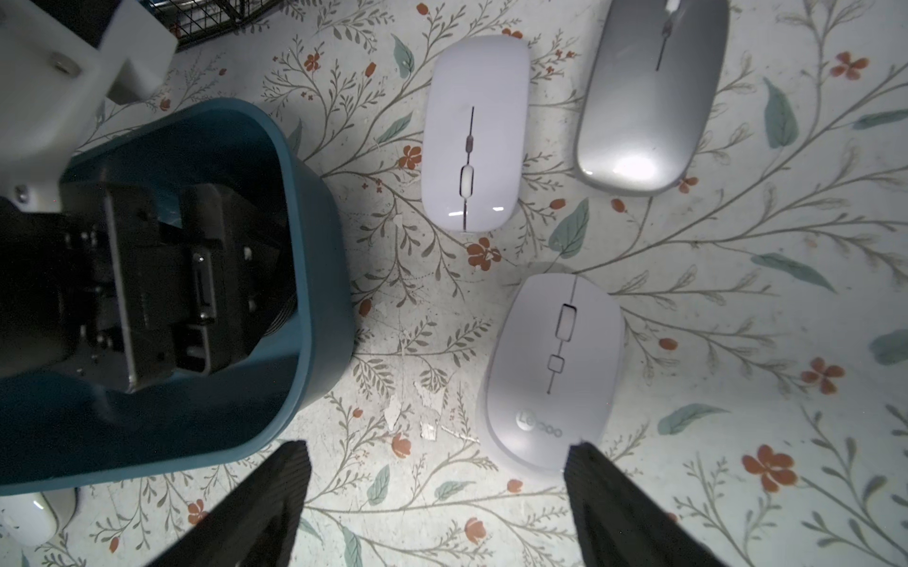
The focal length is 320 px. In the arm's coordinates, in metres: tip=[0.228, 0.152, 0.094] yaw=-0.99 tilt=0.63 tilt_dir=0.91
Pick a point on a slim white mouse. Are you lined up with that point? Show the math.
Slim white mouse: pixel (546, 390)
Spot straight below the gripper: (476, 400)
Gap right in the picture ≈ 0.035 m
Gap up in the picture ≈ 0.009 m
Picture right, in the arm's axes = (cos(yaw), sin(yaw)) = (cos(-0.99), sin(-0.99)) = (0.549, -0.836)
Picture up, in the arm's axes = (-sin(yaw), cos(yaw)) = (0.836, 0.549)
Move = gap right · picture right + gap up · picture up = 0.035 · (0.549, -0.836) + 0.009 · (0.836, 0.549) = (0.027, -0.024) m
New position = tip + move = (0.228, 0.152) + (0.027, -0.024) = (0.255, 0.128) m
Length of the move = √(0.027² + (-0.024)²) = 0.036 m
Lined up (within 0.02 m)? 0.036 ≥ 0.02, so no
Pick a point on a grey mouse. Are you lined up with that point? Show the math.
Grey mouse: pixel (657, 67)
Spot straight below the gripper: (476, 400)
Gap right in the picture ≈ 0.093 m
Gap up in the picture ≈ 0.154 m
Picture right, in the arm's axes = (cos(yaw), sin(yaw)) = (cos(-0.99), sin(-0.99)) = (0.549, -0.836)
Picture up, in the arm's axes = (-sin(yaw), cos(yaw)) = (0.836, 0.549)
Move = gap right · picture right + gap up · picture up = 0.093 · (0.549, -0.836) + 0.154 · (0.836, 0.549) = (0.180, 0.007) m
New position = tip + move = (0.228, 0.152) + (0.180, 0.007) = (0.408, 0.159) m
Length of the move = √(0.180² + 0.007²) = 0.180 m
Lined up (within 0.02 m)? 0.180 ≥ 0.02, so no
